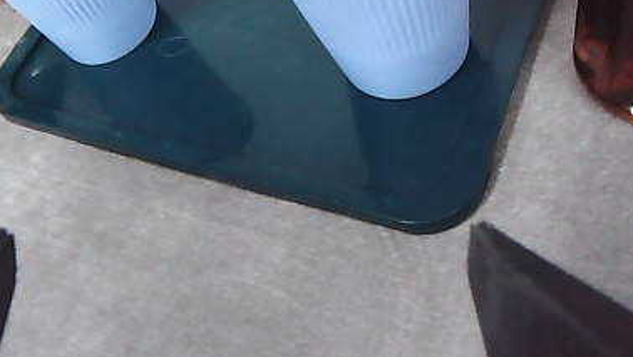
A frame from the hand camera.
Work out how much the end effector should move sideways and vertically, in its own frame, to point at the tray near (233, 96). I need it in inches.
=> It's 0.2 in left and 2.7 in down.
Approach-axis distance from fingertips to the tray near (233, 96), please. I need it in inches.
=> Estimated 8.9 in.
